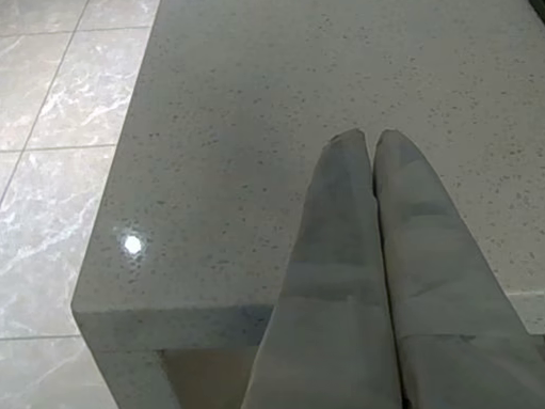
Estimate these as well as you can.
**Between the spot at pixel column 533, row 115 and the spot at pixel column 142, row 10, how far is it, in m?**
Just about 2.172m.

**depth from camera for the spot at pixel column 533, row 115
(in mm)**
About 488mm from the camera.

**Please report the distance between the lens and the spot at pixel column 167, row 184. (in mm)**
Approximately 469mm.

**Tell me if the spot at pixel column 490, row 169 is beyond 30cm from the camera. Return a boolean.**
true

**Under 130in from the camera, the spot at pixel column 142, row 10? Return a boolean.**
true

